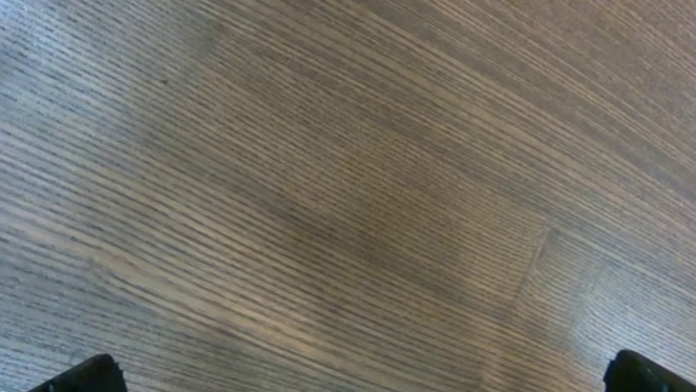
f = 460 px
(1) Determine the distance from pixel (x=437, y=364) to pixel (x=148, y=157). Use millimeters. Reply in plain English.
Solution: Taking depth into account, pixel (x=437, y=364) and pixel (x=148, y=157) are 142 millimeters apart.
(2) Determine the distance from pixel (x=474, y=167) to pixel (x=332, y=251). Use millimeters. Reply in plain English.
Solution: Taking depth into account, pixel (x=474, y=167) and pixel (x=332, y=251) are 72 millimeters apart.
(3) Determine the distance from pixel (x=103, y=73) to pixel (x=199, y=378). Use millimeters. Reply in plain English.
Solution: Taking depth into account, pixel (x=103, y=73) and pixel (x=199, y=378) are 113 millimeters apart.
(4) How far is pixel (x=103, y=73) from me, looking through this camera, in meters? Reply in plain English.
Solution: The camera sees pixel (x=103, y=73) at a depth of 0.161 meters.
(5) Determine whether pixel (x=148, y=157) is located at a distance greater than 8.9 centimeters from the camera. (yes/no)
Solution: Yes
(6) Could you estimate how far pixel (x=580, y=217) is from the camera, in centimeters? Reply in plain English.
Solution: Pixel (x=580, y=217) is at a depth of 21.5 centimeters.
